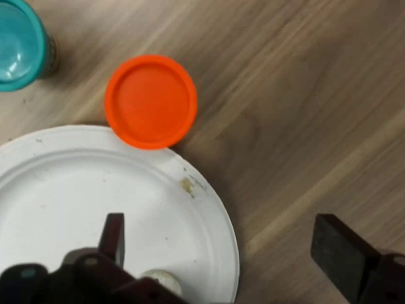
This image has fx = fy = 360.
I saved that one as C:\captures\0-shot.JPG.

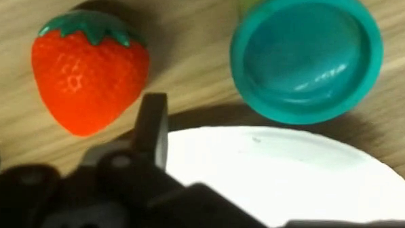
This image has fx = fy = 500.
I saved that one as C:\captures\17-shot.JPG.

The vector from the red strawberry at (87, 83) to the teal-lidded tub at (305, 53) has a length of three inches.
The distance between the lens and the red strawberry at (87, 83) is seven inches.
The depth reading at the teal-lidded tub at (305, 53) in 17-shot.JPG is seven inches.
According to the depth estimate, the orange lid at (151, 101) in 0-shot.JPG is eight inches from the camera.
